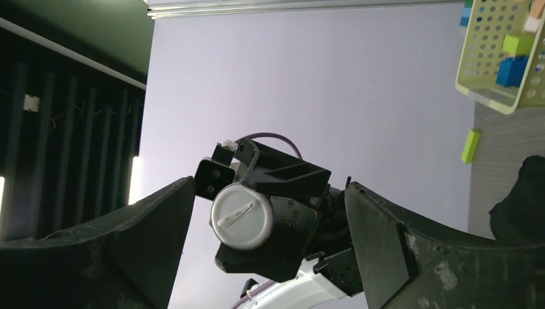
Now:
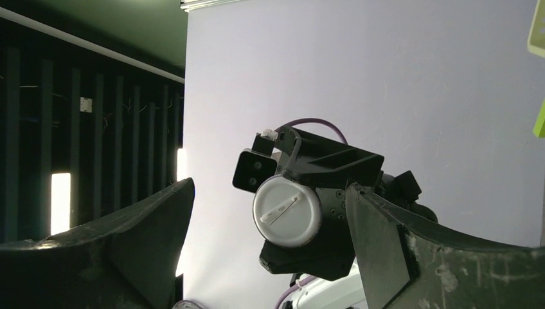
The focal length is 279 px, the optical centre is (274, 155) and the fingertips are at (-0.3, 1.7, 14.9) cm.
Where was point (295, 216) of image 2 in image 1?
[249, 221]
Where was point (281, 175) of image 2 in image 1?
[239, 183]
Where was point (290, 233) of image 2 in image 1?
[244, 236]
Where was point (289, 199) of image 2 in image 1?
[245, 205]
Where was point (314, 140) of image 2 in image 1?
[271, 153]
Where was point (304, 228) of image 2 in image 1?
[257, 233]
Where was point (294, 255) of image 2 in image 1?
[246, 256]
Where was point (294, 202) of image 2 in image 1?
[249, 208]
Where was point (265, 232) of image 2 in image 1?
[221, 235]
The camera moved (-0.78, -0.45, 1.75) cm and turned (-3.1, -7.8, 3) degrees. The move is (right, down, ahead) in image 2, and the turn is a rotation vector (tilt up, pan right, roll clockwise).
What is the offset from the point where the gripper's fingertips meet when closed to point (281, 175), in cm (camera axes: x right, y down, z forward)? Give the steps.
Same point in image 1: (239, 183)
Lens distortion: small
Without the rotation = (239, 183) rotated by (3.1, 7.8, -3) degrees = (278, 168)
Parallax in y = 168 - 175 = -7 px, too small to triangulate
Depth ≈ 15.6 cm
Right of the camera = (x - centre x) × depth / focal length = (281 - 274) × 15.6 / 279 = 0.4 cm
Down from the camera = (y - centre y) × depth / focal length = (175 - 155) × 15.6 / 279 = 1.1 cm
From the fingertips = (right, down, depth) - fingertips = (0.4, 1.1, 15.6) - (-0.3, 1.7, 14.9) = (0.7, -0.6, 0.7) cm
Between the fingers? maybe
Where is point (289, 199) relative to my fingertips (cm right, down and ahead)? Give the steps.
Same point in image 1: (245, 205)
Lens distortion: small
Without the rotation = (245, 205) rotated by (3.1, 7.8, -3) degrees = (285, 190)
Parallax in y = 190 - 199 = -9 px, too small to triangulate
Depth ≈ 15.4 cm
Right of the camera = (x - centre x) × depth / focal length = (289 - 274) × 15.4 / 279 = 0.8 cm
Down from the camera = (y - centre y) × depth / focal length = (199 - 155) × 15.4 / 279 = 2.4 cm
From the fingertips = (right, down, depth) - fingertips = (0.8, 2.4, 15.4) - (-0.3, 1.7, 14.9) = (1.1, 0.7, 0.5) cm
Between the fingers? yes
